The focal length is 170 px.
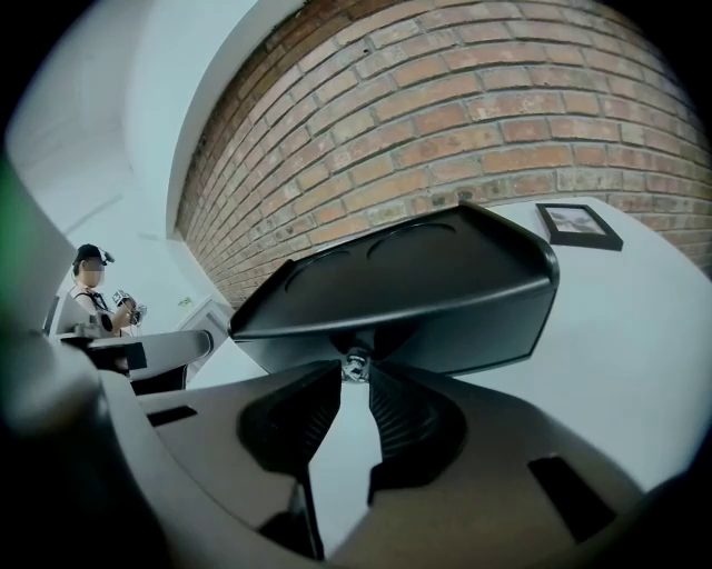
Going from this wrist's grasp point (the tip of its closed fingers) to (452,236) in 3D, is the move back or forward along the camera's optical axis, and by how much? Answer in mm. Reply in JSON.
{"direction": "forward", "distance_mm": 21}

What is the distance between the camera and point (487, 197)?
0.300m

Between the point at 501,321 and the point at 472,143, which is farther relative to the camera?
the point at 472,143

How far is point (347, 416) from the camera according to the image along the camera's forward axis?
0.549ft

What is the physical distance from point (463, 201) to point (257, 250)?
84.2cm

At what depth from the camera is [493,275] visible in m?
0.072

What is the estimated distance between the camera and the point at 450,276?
101 mm

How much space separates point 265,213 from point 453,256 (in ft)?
2.236

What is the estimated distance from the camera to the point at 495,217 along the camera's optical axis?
0.312 ft

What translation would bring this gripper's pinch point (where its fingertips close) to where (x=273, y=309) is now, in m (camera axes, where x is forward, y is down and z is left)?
(0.035, -0.027, 0.071)

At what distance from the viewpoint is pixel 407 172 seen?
1.122 feet

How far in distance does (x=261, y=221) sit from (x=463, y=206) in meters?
0.704

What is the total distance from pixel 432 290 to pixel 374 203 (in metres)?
0.386

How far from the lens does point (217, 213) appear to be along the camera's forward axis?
2.303 feet

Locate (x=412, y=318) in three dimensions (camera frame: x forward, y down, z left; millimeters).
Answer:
(96, 23, -32)

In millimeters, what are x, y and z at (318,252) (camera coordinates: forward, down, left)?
(213, -36, 52)

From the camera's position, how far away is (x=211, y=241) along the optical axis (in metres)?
0.894

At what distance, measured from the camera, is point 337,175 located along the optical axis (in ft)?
1.323

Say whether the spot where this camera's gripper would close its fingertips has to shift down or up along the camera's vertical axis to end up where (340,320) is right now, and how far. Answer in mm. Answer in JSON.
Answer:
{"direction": "up", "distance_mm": 27}

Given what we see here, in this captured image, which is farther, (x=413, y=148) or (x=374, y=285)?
(x=413, y=148)

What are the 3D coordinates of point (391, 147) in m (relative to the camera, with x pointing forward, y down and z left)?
(0.319, -0.303, -0.073)

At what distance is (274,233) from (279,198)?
0.531 ft

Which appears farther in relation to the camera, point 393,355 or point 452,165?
point 452,165

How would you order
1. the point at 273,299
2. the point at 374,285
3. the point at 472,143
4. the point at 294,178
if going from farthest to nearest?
the point at 294,178, the point at 472,143, the point at 273,299, the point at 374,285

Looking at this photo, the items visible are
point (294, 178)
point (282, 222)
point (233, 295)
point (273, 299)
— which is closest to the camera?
point (273, 299)

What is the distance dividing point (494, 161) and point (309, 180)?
47.0 cm

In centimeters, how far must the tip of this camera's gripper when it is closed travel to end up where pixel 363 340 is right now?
1.6
